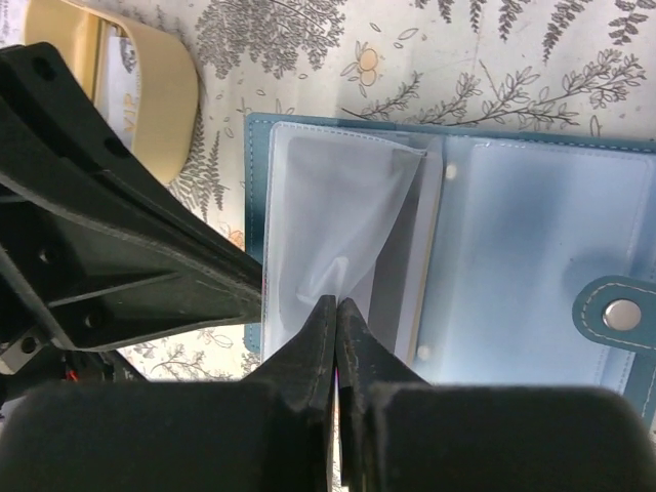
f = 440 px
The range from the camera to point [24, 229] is 0.148m.
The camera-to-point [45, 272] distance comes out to 0.154m.
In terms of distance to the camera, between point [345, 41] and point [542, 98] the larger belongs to point [345, 41].
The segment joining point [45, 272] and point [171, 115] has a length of 0.149m.
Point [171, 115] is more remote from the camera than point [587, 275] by 0.127m.
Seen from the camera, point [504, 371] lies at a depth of 0.166m.
